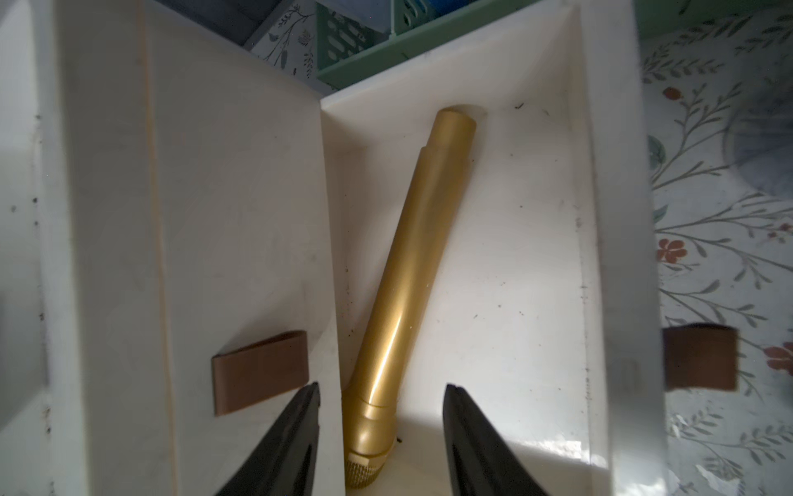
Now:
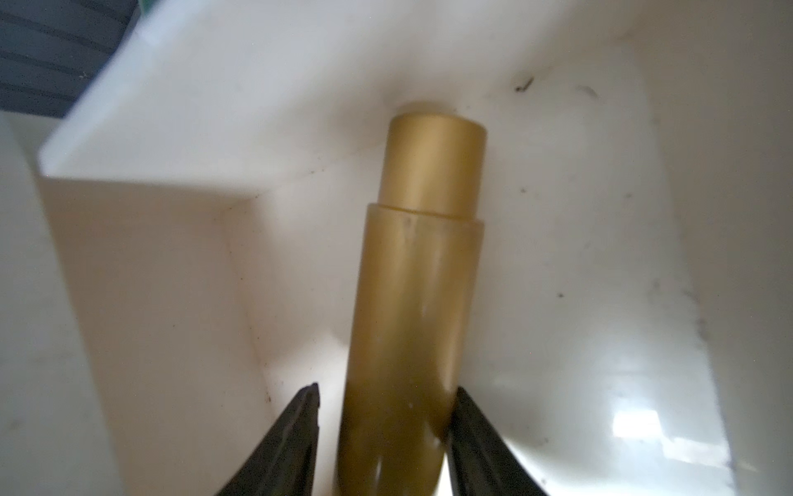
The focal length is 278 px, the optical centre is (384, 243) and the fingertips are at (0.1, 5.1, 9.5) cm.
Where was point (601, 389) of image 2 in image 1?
[525, 255]
